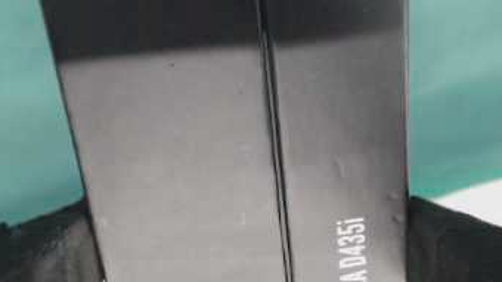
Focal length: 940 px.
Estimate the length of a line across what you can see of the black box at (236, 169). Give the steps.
True span ≈ 5.0 cm
Edge pixels: (83, 171), (403, 168)
Span in pixels = √((403 - 83)² + (171 - 168)²) = 320 px
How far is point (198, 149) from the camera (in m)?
0.14
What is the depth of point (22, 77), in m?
0.50
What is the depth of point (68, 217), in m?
0.15
